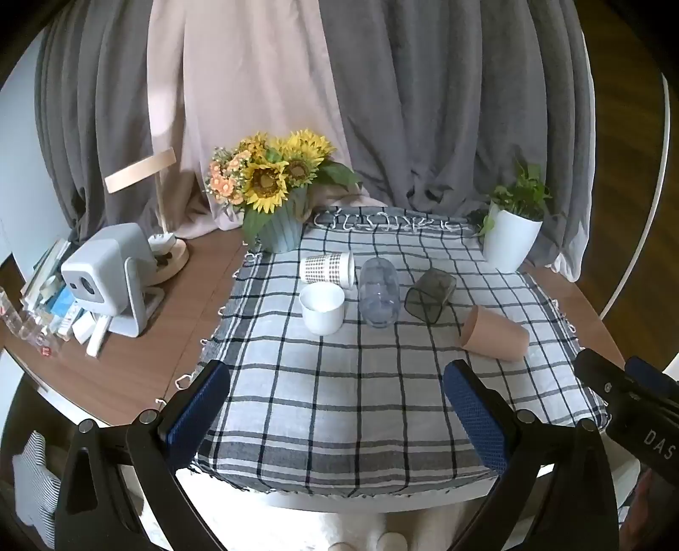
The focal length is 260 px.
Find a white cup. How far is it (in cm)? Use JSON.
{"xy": [321, 301], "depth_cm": 40.8}
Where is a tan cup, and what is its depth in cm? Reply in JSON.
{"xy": [491, 335], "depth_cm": 33.6}
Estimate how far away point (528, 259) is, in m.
0.585
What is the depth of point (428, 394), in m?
0.328
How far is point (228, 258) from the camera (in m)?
0.596
